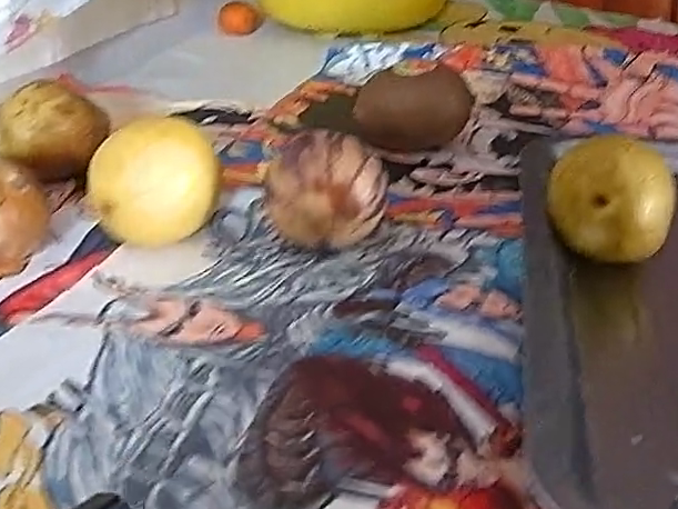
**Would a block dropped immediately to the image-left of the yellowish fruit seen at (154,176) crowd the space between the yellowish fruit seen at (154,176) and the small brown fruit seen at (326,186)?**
No.

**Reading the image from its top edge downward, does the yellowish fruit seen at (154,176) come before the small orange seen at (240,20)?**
No.

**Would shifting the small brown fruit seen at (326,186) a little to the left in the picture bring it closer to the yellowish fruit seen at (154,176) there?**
Yes.

